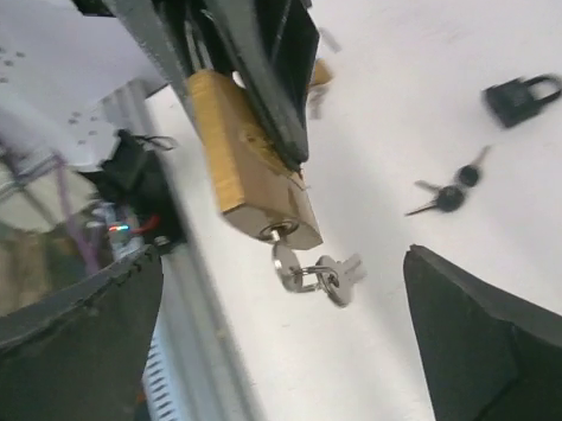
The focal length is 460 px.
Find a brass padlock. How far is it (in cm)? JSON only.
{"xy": [261, 195], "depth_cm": 13.9}
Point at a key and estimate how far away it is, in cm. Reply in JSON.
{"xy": [338, 281], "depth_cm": 16.6}
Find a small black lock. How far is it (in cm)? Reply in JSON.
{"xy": [512, 102], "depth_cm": 55.2}
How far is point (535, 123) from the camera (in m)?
0.555
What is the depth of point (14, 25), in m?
0.743
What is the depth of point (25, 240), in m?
1.058
